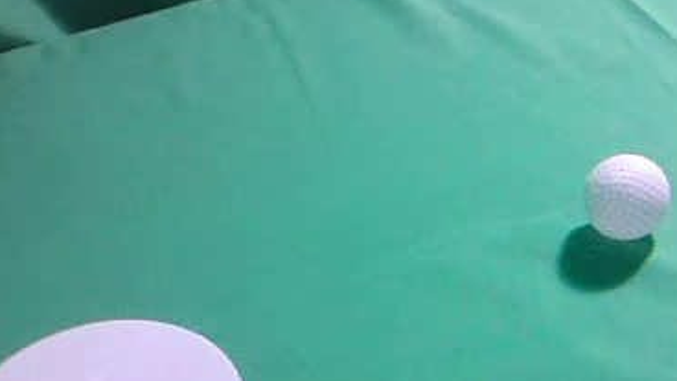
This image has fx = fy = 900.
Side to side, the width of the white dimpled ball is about 3.8cm.
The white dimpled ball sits 40.4cm from the camera.
